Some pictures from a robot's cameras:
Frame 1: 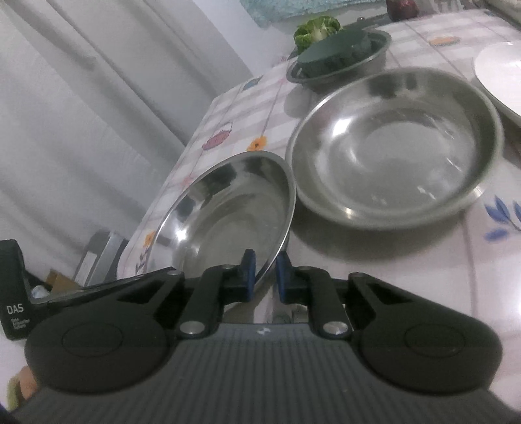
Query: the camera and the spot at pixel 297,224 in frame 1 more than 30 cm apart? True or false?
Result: false
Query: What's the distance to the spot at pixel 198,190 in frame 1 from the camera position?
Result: 24.0 cm
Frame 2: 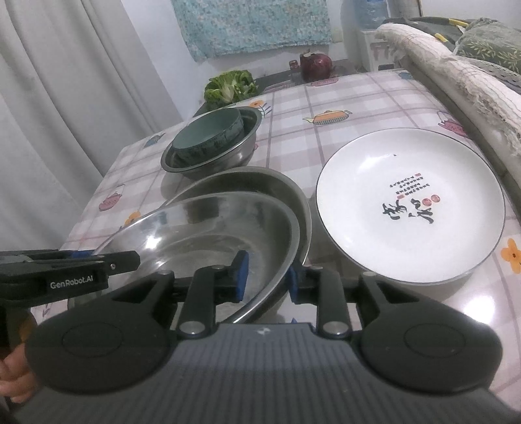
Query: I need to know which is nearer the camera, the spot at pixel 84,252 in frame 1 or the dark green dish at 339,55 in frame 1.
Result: the dark green dish at 339,55 in frame 1
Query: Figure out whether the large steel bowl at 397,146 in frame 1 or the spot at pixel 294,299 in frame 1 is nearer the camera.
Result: the spot at pixel 294,299 in frame 1
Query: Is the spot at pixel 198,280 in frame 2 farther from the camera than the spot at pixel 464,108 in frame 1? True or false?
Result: false
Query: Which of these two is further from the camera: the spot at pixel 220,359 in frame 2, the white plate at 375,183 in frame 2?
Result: the white plate at 375,183 in frame 2
